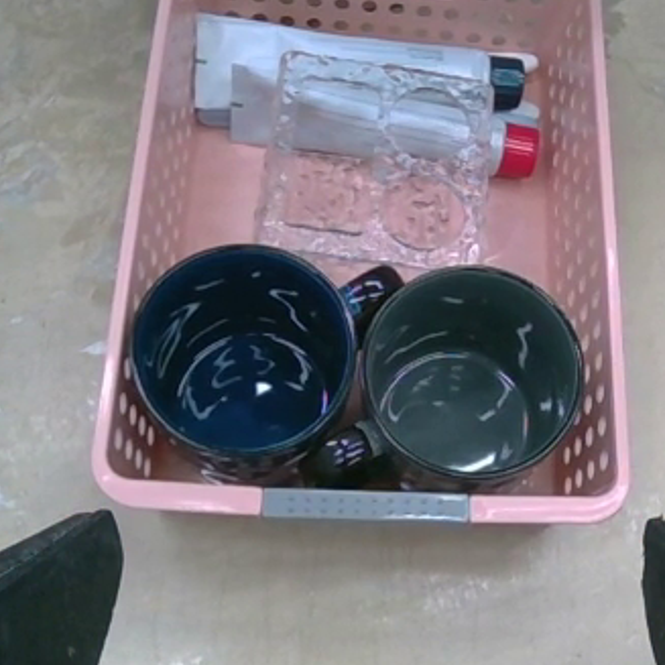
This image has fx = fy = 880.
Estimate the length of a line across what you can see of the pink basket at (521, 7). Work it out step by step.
Actual size ~ 21.0 cm
Edges: (126, 203), (615, 231)
Size in the image = sqrt((615 - 126)**2 + (231 - 203)**2) = 490 px
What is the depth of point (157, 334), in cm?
35.3
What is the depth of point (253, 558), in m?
0.41
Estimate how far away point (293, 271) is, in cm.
36.0
